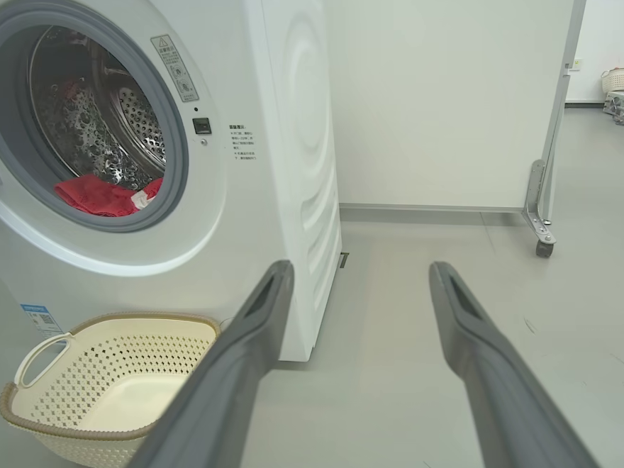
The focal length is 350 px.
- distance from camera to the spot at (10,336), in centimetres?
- The depth is 85.7 cm.
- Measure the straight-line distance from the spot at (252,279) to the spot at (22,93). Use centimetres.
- It's about 45.0 cm.
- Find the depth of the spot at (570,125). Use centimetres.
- About 204.9 cm.
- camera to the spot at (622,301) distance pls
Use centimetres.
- I'd estimate 72.5 cm.
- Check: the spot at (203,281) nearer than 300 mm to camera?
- no
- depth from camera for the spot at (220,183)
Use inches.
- The depth is 20.2 in.
